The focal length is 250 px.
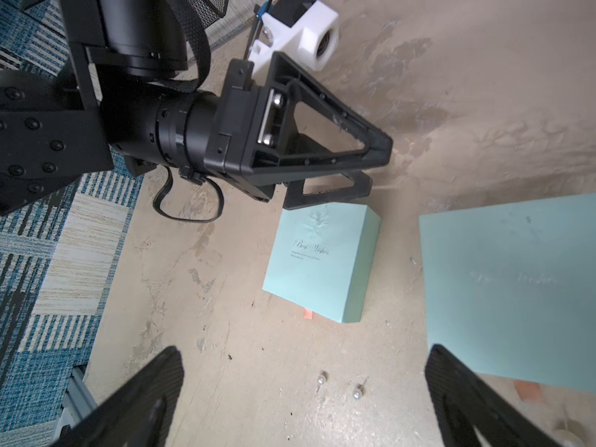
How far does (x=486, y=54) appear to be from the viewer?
0.217m

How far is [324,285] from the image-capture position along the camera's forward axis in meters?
0.222

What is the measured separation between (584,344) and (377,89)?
25.4 cm

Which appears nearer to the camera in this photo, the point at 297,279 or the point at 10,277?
the point at 297,279

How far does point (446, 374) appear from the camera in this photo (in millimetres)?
83

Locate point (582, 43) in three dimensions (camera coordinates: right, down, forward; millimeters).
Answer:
(209, -123, 179)

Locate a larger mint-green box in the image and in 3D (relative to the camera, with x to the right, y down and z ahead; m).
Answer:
[536,285], at (0.134, 0.033, 0.138)

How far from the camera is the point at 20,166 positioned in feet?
0.476

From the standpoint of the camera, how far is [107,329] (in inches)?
21.31

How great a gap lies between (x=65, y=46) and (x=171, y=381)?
788 millimetres

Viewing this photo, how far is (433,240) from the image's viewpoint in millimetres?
175

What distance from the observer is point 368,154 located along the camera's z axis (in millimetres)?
146

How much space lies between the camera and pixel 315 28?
0.188 meters

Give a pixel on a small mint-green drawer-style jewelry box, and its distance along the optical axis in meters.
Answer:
(322, 267), 0.229 meters

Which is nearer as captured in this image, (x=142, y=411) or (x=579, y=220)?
(x=142, y=411)

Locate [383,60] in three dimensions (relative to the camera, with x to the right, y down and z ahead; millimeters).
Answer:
(98, -173, 282)

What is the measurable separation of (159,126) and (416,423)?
27.1 cm

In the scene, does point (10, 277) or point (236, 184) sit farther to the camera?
point (10, 277)

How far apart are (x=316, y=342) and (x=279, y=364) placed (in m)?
0.051
